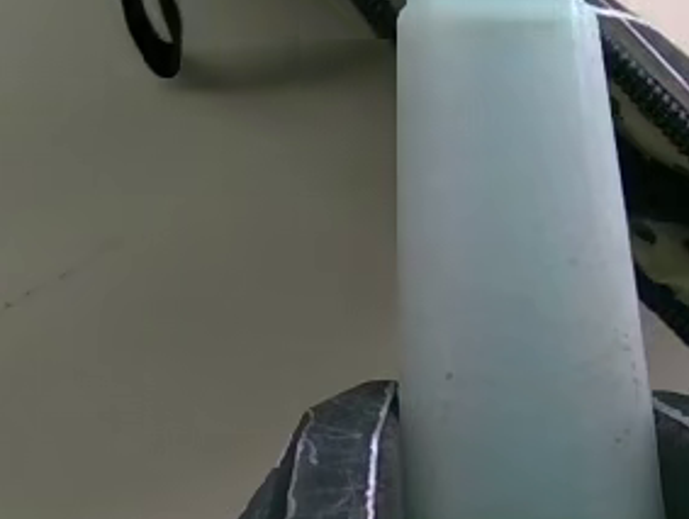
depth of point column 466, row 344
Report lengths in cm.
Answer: The z-distance from the camera to point column 466, row 344 is 9.0 cm.
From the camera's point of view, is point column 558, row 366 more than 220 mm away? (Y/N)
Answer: N
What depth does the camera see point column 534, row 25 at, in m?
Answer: In this image, the depth of point column 534, row 25 is roughly 0.110 m.
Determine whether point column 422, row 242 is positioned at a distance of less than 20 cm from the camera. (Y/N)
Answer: Y
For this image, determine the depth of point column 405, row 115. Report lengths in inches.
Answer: Point column 405, row 115 sits 4.2 in from the camera.
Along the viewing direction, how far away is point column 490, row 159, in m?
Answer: Measured from the camera, point column 490, row 159 is 0.101 m away.
